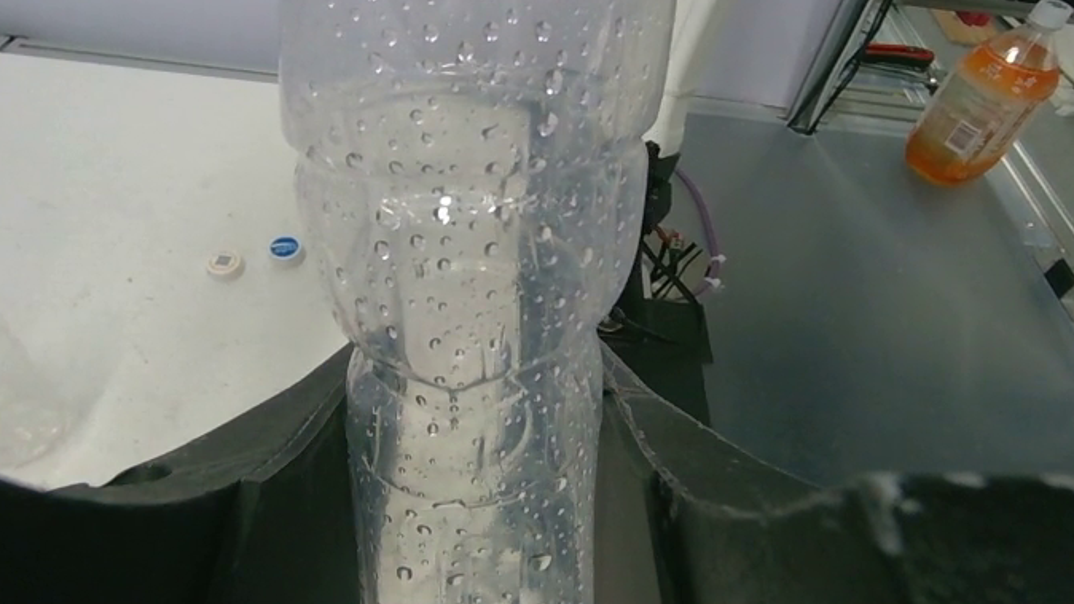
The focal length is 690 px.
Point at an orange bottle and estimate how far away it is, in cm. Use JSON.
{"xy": [1001, 82], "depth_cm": 68.7}
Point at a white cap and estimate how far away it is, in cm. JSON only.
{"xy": [1054, 11], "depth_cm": 69.2}
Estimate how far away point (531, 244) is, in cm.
9.9
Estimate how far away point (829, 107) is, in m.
0.816
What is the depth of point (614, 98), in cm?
9.7
